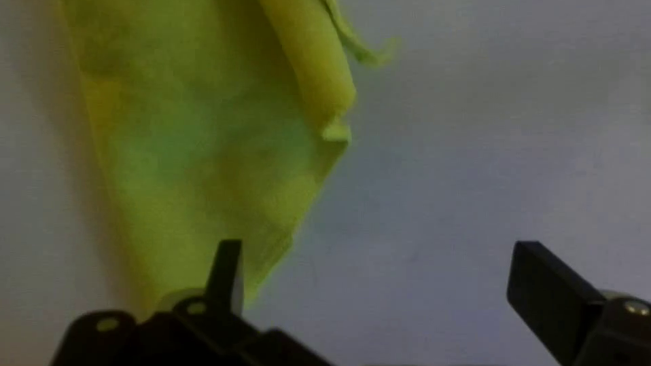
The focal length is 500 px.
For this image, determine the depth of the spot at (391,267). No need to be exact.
10 inches.
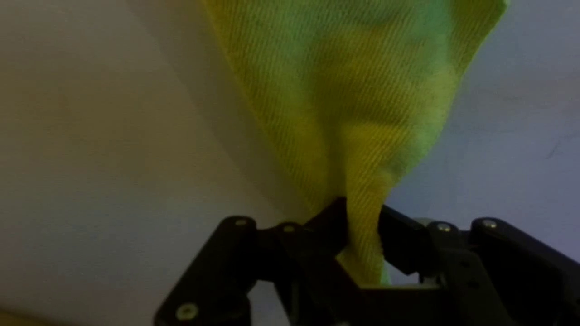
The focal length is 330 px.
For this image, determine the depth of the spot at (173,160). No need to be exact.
6 inches.
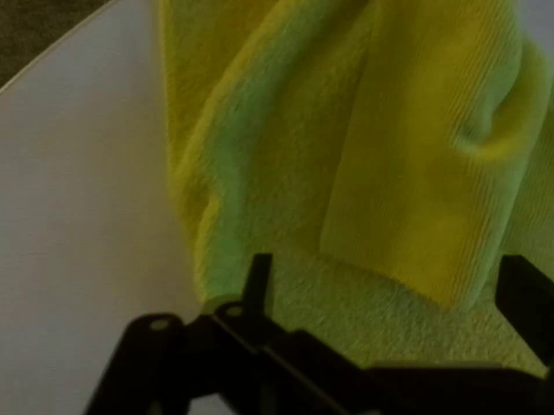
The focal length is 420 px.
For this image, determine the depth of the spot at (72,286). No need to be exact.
10 inches.
